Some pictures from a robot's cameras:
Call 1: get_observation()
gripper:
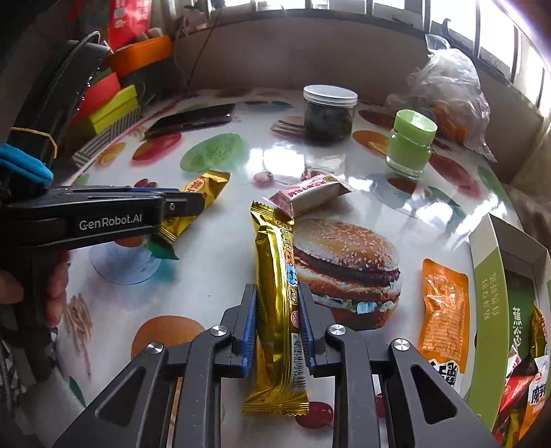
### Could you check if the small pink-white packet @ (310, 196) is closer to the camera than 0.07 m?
no

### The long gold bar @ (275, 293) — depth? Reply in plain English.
Approximately 0.103 m.

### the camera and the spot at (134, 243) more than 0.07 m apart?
yes

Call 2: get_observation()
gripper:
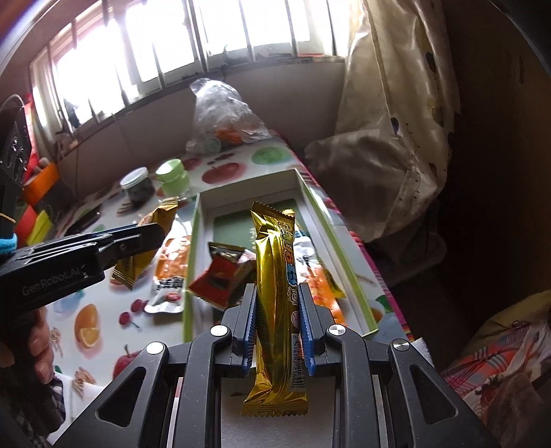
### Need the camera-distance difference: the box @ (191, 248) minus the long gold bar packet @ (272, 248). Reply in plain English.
About 0.096 m.

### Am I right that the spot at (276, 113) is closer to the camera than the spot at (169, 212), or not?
no

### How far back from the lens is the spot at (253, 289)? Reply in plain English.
About 0.111 m.

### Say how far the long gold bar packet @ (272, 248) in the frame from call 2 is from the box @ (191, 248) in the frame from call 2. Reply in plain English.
It's about 0.132 m.

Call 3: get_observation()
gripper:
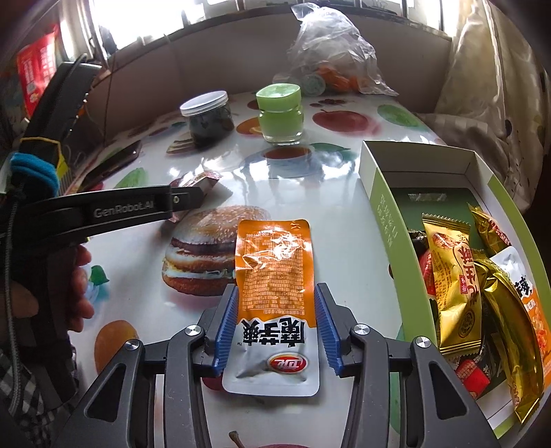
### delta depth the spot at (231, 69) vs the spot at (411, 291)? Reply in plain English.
0.291 m, approximately.

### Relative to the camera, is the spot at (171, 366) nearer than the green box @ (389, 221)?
yes

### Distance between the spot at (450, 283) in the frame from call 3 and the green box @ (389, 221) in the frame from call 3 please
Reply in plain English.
Roughly 0.060 m in a straight line.

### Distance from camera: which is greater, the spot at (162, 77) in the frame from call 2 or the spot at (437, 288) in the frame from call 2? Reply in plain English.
The spot at (437, 288) in the frame from call 2 is the more distant one.

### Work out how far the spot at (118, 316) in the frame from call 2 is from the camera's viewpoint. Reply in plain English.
About 0.200 m.

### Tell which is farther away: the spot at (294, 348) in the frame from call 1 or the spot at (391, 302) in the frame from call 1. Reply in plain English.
The spot at (391, 302) in the frame from call 1 is the more distant one.

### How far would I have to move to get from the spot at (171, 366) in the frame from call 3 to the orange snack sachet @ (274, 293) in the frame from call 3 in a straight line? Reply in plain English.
Looks like 0.077 m.

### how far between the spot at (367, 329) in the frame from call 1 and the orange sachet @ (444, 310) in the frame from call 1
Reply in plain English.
My estimate is 0.060 m.

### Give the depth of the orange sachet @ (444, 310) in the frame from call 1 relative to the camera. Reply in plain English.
I'd estimate 0.103 m.

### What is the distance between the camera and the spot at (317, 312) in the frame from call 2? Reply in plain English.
Somewhere near 0.090 m.

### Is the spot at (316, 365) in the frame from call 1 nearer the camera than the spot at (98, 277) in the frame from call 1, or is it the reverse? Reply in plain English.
The spot at (316, 365) in the frame from call 1 is the nearer one.

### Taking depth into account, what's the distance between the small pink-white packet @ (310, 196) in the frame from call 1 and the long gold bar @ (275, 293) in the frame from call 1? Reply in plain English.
0.084 m or so.

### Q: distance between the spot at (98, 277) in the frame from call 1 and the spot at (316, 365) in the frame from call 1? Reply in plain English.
They're about 0.187 m apart.

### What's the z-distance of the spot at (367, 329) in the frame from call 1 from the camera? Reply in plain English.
It's roughly 0.111 m from the lens.

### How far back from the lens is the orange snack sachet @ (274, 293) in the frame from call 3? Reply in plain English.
It's about 0.123 m away.

